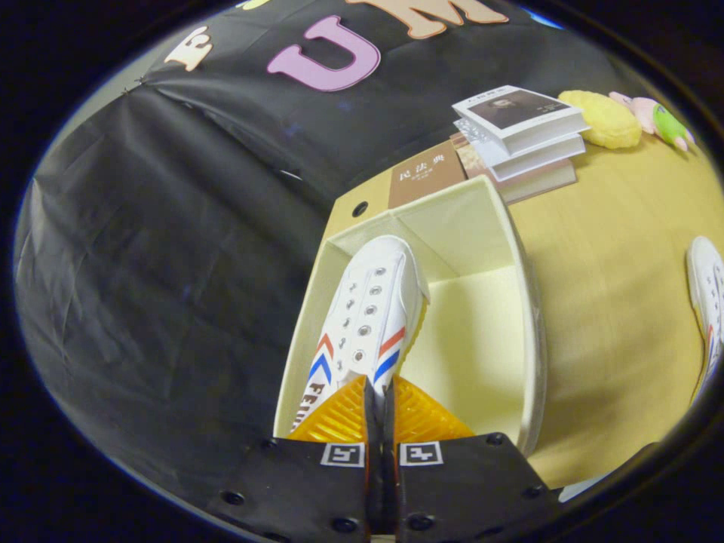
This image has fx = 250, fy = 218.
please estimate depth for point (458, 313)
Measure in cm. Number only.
29.8

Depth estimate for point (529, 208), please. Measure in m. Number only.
0.295

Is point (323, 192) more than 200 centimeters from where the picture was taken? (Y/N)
N

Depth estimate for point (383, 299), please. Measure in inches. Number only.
6.0

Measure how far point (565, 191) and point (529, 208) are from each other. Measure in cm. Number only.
7.3

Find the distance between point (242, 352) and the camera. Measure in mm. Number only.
657

